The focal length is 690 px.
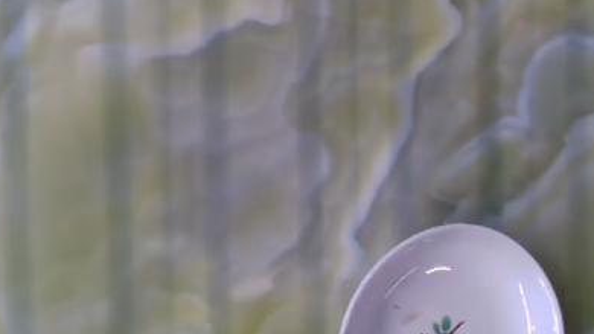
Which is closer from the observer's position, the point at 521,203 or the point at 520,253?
the point at 520,253

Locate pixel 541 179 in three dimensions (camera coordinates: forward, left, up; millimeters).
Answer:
(300, -109, -5)

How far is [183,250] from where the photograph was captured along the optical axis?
0.967ft

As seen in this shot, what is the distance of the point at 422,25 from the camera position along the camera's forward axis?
29.7 centimetres

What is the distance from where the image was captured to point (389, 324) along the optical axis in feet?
0.909

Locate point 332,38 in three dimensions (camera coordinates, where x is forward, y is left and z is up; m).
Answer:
(0.296, -0.015, 0.055)

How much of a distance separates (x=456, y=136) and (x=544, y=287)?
7.4 centimetres

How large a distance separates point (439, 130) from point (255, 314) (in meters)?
0.113

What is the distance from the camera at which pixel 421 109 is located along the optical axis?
29.7 cm

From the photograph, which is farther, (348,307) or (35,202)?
(35,202)

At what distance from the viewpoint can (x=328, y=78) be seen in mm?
296

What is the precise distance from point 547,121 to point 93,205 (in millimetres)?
199

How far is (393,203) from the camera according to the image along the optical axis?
11.71 inches

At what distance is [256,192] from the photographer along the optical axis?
295 millimetres

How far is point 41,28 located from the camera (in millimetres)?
292

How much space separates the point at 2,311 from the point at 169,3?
0.143 meters

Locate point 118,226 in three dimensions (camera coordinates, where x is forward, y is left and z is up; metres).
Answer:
(0.294, 0.074, -0.025)

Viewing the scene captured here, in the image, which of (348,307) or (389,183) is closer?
(348,307)

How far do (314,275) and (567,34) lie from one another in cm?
15.5

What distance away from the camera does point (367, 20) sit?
296mm

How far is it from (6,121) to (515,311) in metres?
0.222
